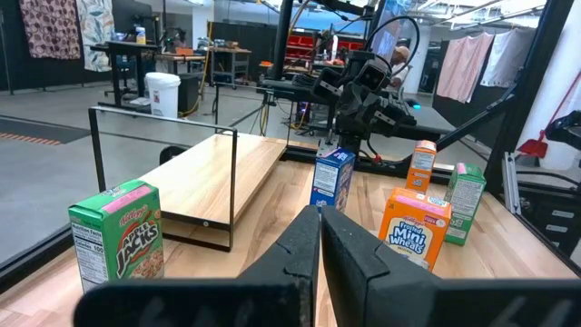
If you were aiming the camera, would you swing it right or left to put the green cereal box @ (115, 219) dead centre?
left

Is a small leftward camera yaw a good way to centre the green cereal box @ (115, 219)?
yes

